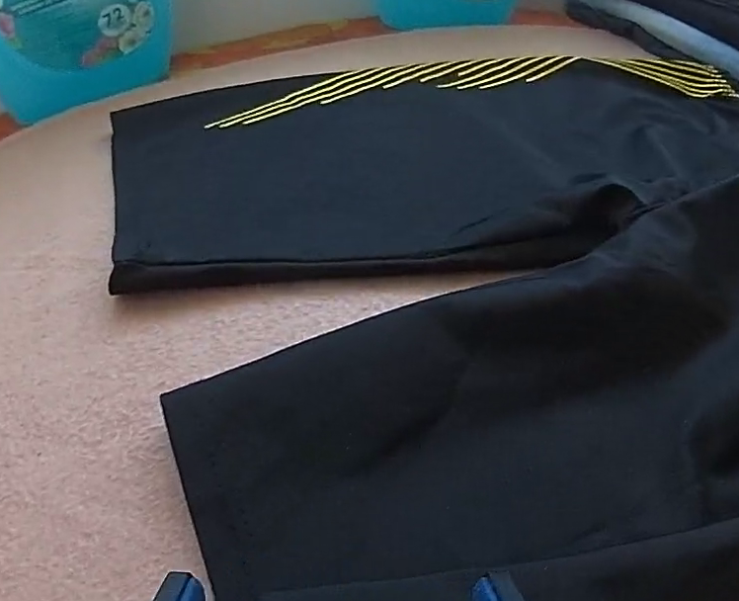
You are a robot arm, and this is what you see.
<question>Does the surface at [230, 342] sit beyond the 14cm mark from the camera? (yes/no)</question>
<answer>yes</answer>
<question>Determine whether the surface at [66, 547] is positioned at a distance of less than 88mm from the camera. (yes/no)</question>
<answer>no</answer>
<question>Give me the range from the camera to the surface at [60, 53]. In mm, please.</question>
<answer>It's roughly 391mm from the lens.</answer>
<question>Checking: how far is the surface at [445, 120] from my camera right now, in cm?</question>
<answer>35.5cm or so.</answer>
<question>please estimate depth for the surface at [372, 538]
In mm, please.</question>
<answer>That's 155mm.</answer>
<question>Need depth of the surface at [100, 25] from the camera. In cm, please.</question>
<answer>About 39.6cm from the camera.</answer>
